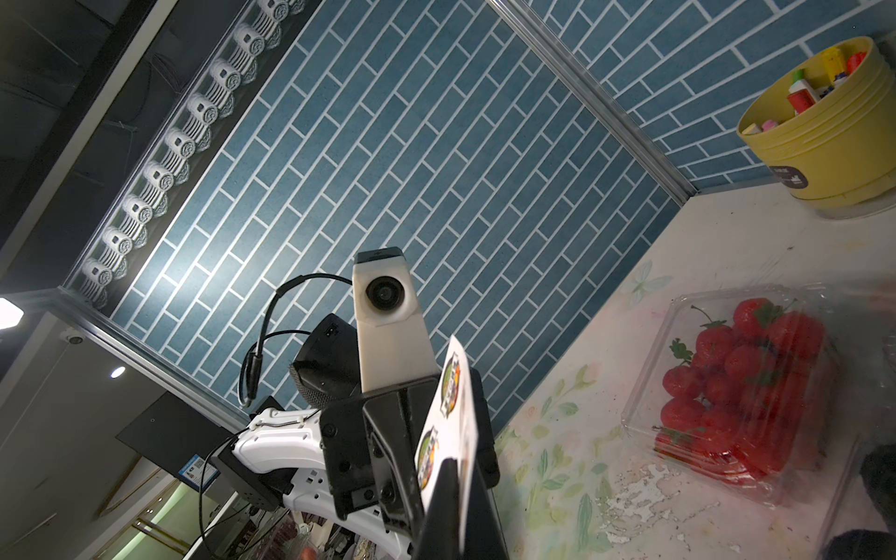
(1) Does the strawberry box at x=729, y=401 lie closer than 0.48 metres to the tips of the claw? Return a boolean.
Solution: True
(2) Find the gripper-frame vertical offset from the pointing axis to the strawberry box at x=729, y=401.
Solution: 0.150 metres down
